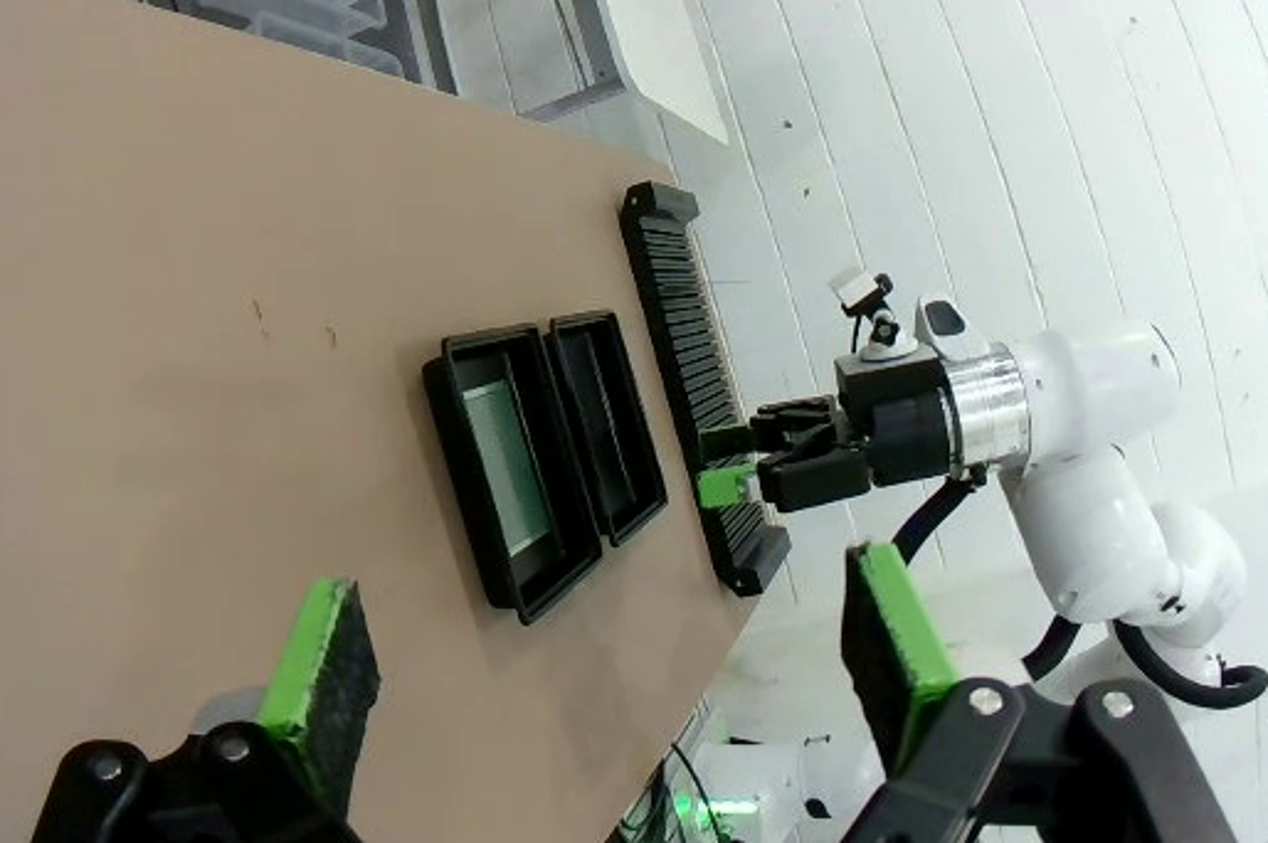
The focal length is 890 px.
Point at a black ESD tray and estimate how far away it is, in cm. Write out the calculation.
Location: (521, 430)
Opposite edges: (476, 336), (554, 601)
Size in pixels = √((554 - 476)² + (601 - 336)²) = 276 px
Physical size ≈ 18.9 cm
Depth = focal length × physical size / size in pixels = 890 × 18.9 / 276 = 60.9 cm
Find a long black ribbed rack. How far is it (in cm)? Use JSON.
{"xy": [746, 545], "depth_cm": 100.3}
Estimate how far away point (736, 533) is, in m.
0.993
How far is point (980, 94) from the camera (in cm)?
190.1
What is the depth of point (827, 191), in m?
2.050
